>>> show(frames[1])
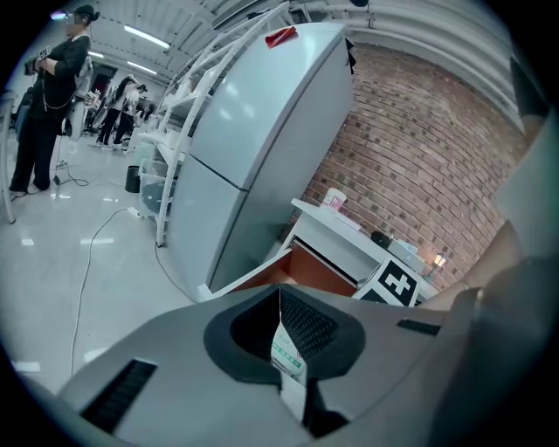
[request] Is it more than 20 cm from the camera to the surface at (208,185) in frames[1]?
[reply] yes
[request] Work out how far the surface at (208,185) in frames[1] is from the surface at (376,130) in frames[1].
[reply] ~104.2 cm
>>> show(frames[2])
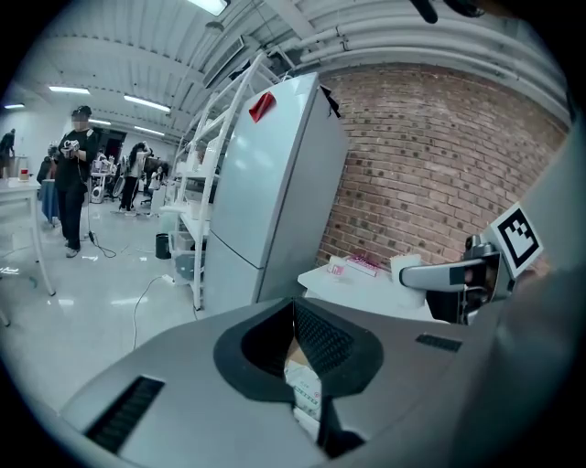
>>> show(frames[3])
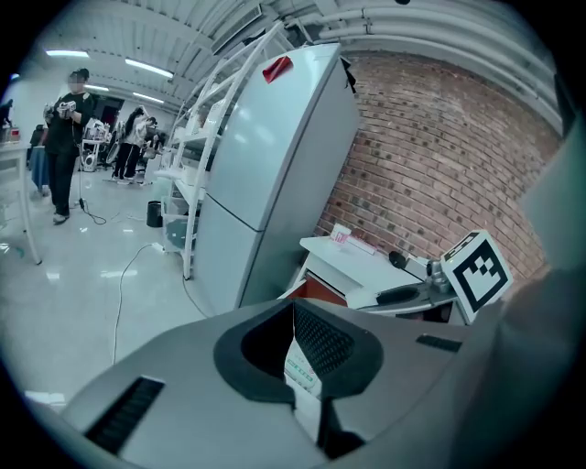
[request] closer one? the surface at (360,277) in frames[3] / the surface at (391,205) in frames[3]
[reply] the surface at (360,277) in frames[3]
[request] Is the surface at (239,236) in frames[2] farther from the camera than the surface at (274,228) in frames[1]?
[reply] no
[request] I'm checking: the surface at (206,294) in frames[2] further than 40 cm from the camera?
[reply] yes
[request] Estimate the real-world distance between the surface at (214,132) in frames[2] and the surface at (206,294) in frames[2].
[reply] ~134.7 cm
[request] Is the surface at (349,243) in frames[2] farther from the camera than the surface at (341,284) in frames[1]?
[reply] yes
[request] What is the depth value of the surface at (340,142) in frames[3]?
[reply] ~65.4 cm
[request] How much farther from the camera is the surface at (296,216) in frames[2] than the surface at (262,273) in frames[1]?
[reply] 28.3 cm
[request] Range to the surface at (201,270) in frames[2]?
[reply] ~84.8 cm
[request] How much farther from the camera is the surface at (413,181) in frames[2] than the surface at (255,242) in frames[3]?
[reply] 15.3 cm
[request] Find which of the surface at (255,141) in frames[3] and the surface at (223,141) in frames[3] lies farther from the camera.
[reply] the surface at (223,141) in frames[3]
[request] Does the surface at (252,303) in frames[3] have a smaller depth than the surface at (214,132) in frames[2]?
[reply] yes
